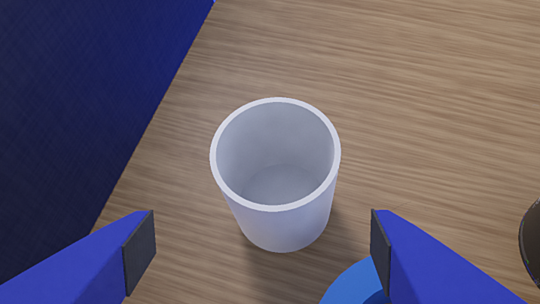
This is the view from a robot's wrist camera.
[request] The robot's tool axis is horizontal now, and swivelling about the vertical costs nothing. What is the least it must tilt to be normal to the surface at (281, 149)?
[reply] 3°
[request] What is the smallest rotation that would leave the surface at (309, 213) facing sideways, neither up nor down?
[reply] 3°
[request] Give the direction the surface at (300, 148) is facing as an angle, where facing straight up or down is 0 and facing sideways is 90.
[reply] 87°
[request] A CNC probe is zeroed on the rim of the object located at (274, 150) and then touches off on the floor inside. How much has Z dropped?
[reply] 0.072 meters
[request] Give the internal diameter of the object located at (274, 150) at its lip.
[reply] 0.067 meters
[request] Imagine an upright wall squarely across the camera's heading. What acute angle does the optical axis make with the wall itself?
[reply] 30°
